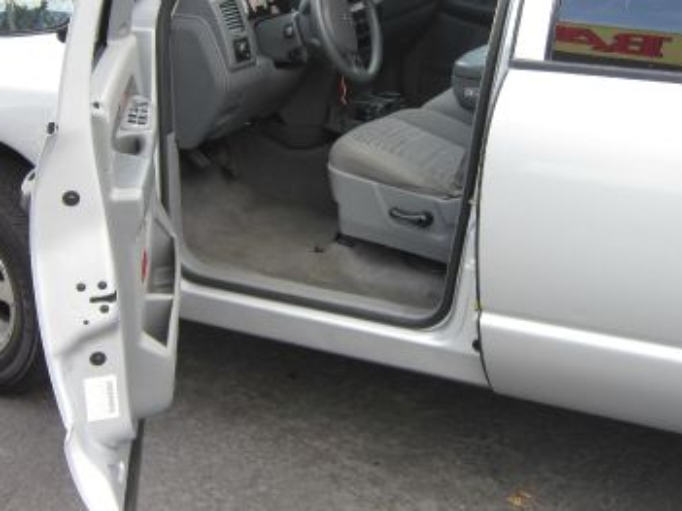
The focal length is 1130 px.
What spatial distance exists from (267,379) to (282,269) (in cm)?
40

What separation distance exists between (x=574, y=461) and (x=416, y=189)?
937mm

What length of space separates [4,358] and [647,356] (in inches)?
78.3

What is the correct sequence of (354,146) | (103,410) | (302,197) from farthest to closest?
(302,197), (354,146), (103,410)

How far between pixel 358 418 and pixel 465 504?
1.72 feet

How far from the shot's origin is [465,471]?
333 centimetres

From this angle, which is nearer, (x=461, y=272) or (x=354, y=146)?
(x=461, y=272)

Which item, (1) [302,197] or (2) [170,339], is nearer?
(2) [170,339]

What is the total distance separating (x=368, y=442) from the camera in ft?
11.3

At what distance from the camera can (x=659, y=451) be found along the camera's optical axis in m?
3.41

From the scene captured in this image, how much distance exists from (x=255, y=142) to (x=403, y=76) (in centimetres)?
89

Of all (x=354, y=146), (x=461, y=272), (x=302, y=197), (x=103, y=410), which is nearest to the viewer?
(x=103, y=410)

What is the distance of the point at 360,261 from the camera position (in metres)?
3.61

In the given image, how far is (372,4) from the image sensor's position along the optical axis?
4.11m

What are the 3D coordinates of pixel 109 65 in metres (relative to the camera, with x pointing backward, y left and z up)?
(-2.74, 0.56, 0.47)

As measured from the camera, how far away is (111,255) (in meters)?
2.46

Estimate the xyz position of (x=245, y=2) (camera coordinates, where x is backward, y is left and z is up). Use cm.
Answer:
(-389, 33, 88)

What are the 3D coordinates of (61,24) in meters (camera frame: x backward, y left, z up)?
(-3.40, 0.85, 0.70)

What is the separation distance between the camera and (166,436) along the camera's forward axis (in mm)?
3492

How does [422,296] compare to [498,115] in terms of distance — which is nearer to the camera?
[498,115]

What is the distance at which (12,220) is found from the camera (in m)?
3.40

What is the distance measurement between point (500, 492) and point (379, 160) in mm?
1061

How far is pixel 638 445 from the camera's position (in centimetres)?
344
